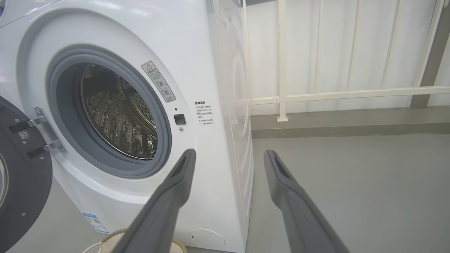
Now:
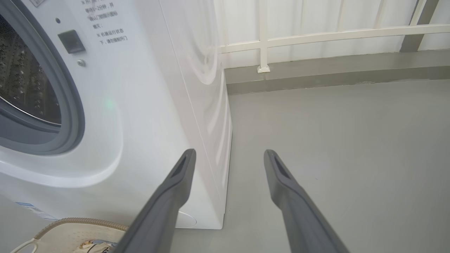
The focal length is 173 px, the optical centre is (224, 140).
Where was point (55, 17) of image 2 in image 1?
[174, 107]
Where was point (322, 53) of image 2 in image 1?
[335, 107]
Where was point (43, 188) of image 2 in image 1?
[117, 202]
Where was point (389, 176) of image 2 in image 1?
[394, 221]
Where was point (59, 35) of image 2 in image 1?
[174, 115]
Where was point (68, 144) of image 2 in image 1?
[150, 172]
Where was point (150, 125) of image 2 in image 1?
[212, 165]
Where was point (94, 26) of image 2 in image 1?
[198, 116]
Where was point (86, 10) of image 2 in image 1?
[197, 110]
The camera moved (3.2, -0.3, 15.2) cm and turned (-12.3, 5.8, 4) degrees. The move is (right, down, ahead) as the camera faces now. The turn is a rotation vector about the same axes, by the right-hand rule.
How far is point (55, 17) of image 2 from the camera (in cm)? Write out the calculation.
Match in image 1: (174, 107)
Lens distortion: too large to triangulate
Estimated depth ≈ 16.6 cm
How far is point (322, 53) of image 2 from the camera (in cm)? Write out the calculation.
Match in image 1: (335, 107)
Lens distortion: small
Corrected for the turn = (335, 107) rotated by (12.3, -5.8, -4) degrees = (314, 62)
Shift in y = 62 - 53 = 9 px, too small to triangulate
Estimated depth ≈ 109.0 cm
